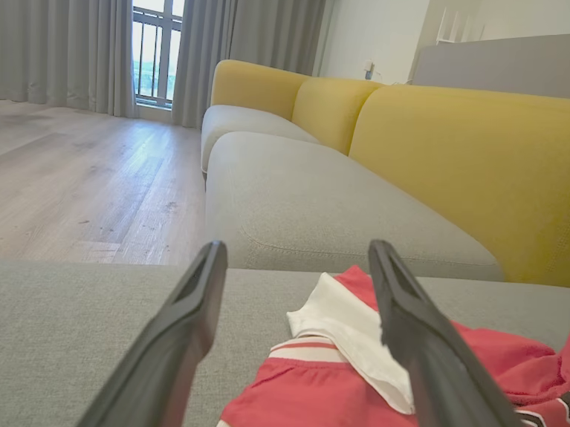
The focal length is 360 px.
the surface at <69, 125> z-depth:
2.6 metres.
the balcony door located at <150, 30> distance from viewpoint:
3.3 metres.
the surface at <540, 122> depth (from camera):
0.7 metres.
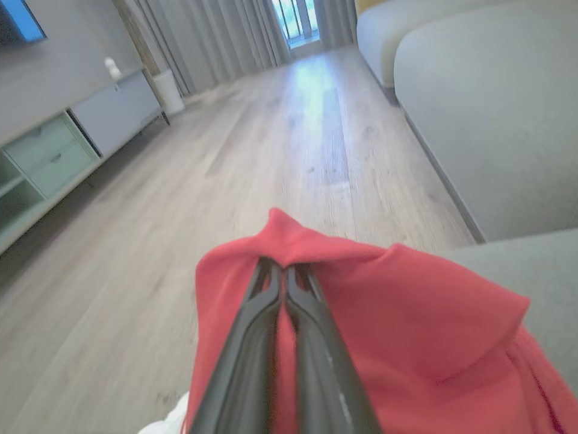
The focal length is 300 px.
the surface at <167, 210> z-depth:
1.3 metres.
the surface at <29, 115> distance from viewpoint:
1.7 metres.
the surface at <89, 293> depth (from camera):
1.0 metres.
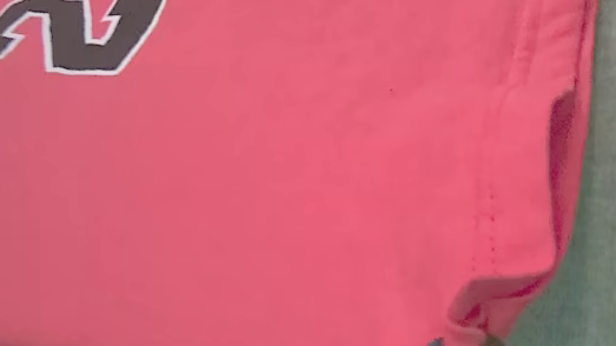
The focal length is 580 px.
the red garment located at <172, 167> z-depth:
0.2 metres.
the surface at <396, 40> distance from viewpoint:
0.2 metres.
the surface at <287, 55> depth (from camera):
0.2 metres.
